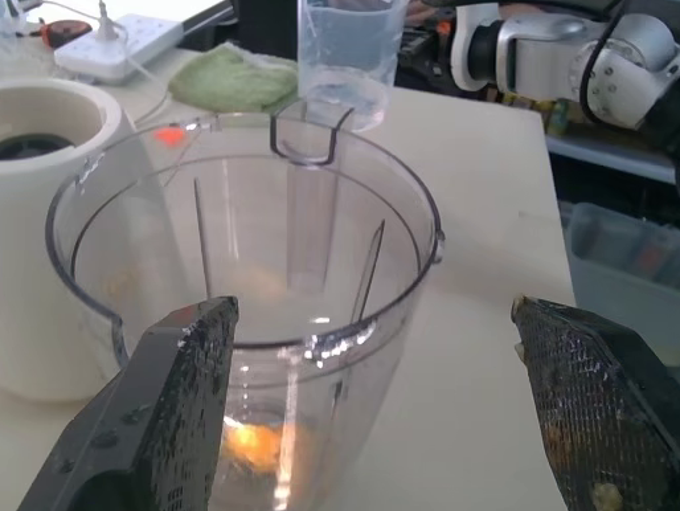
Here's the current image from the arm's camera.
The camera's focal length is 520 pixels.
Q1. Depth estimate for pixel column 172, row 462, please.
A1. 64 millimetres

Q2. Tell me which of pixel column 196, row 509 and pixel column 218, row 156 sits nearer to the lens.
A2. pixel column 196, row 509

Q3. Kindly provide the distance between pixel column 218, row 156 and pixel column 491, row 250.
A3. 298 millimetres

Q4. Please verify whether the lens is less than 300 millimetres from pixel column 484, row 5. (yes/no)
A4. no

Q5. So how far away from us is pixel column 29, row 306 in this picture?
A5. 257 millimetres

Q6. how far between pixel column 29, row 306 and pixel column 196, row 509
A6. 229 millimetres

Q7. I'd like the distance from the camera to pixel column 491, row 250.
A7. 462 millimetres

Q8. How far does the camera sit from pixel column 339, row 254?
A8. 249 millimetres

